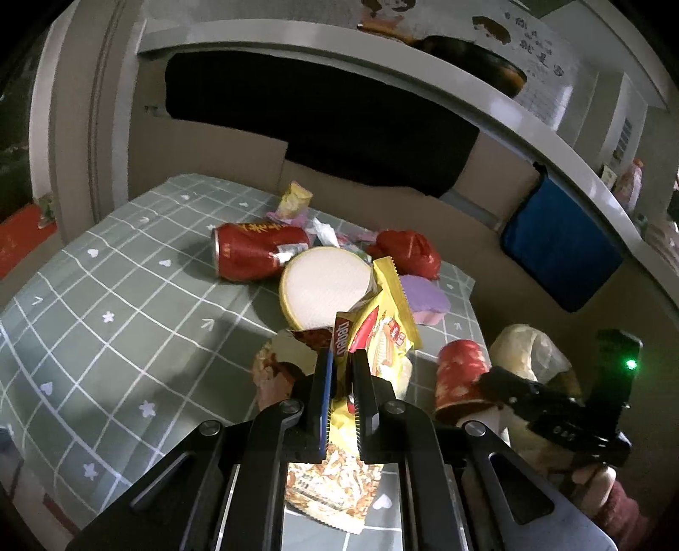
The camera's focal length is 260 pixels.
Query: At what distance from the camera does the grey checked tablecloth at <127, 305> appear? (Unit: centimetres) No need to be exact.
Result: 19 centimeters
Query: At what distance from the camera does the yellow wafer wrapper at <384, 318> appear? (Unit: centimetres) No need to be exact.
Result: 15 centimeters
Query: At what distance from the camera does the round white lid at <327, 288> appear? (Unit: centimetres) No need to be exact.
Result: 25 centimeters
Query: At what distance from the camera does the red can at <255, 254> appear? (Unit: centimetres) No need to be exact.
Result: 25 centimeters
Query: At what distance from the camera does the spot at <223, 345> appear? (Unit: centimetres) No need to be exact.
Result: 21 centimeters
